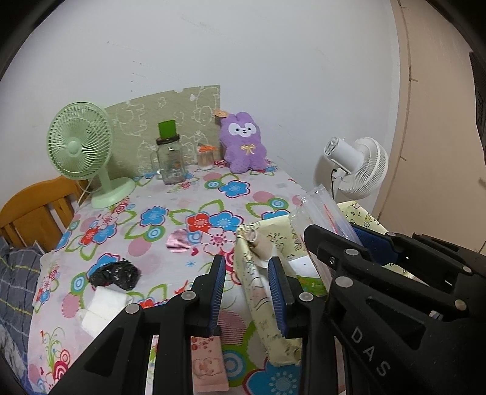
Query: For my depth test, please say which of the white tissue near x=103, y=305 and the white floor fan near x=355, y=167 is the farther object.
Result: The white floor fan.
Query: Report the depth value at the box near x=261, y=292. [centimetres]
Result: 14.8 centimetres.
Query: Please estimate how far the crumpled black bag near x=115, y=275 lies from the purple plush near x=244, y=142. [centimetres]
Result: 48.4 centimetres.
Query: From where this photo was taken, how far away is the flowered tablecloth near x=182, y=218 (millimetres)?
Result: 390 millimetres.
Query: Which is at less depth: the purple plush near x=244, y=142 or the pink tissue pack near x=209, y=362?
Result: The pink tissue pack.
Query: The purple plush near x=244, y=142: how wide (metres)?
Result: 0.123 metres.
